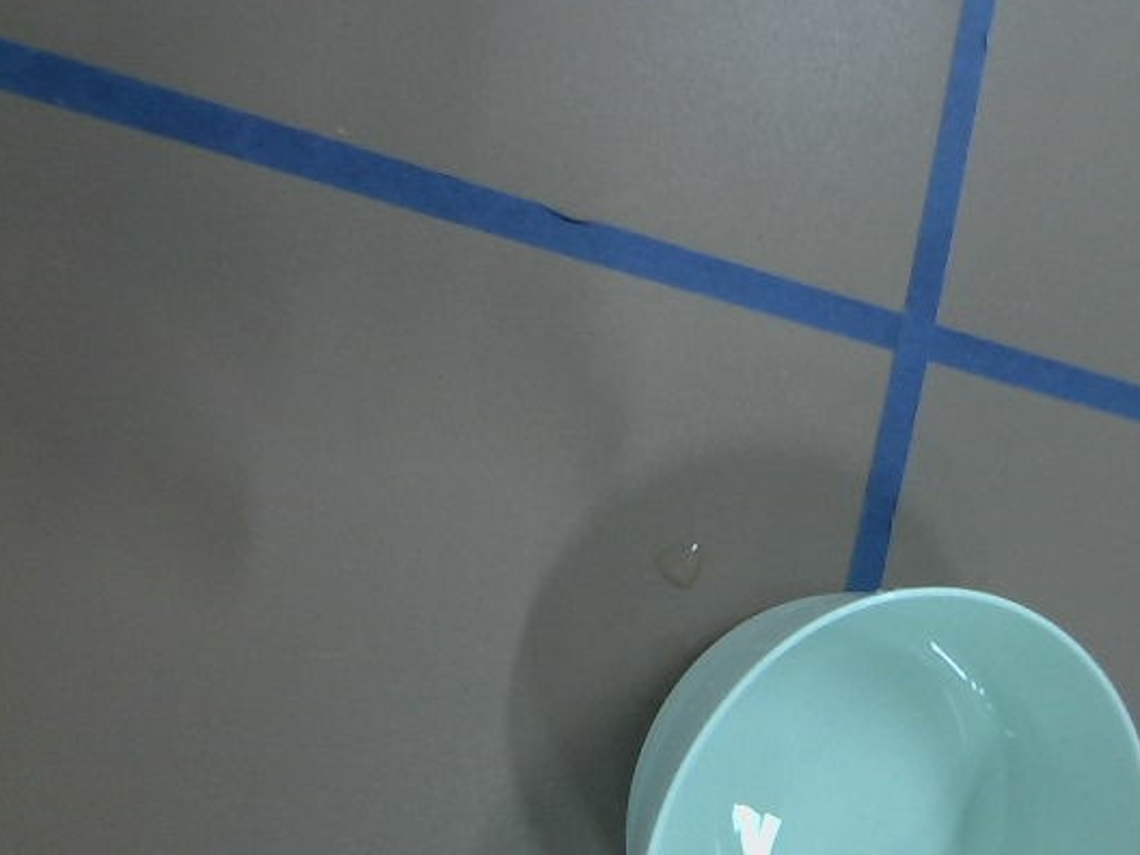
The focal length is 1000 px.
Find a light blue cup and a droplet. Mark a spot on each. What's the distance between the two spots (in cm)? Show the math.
Light blue cup: pixel (910, 720), depth ≈ 24.8 cm
Droplet: pixel (679, 562), depth ≈ 23.7 cm
Gap across the image ≈ 7.1 cm
Depth gap = 24.8 − 23.7 = 1.1 cm
Distance = √(gap across the image² + depth gap²) = √(7.1² + 1.1²) = 7.2 cm
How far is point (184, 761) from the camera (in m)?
0.204
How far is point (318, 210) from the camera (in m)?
0.215
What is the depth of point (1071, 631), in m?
0.270
